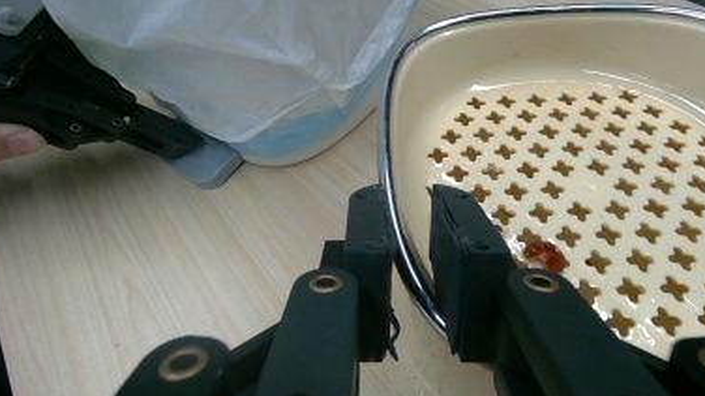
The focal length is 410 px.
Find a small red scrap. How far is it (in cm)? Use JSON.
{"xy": [544, 254], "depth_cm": 12.1}
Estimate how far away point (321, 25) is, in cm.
19.3
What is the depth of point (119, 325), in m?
0.228
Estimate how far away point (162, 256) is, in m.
0.254
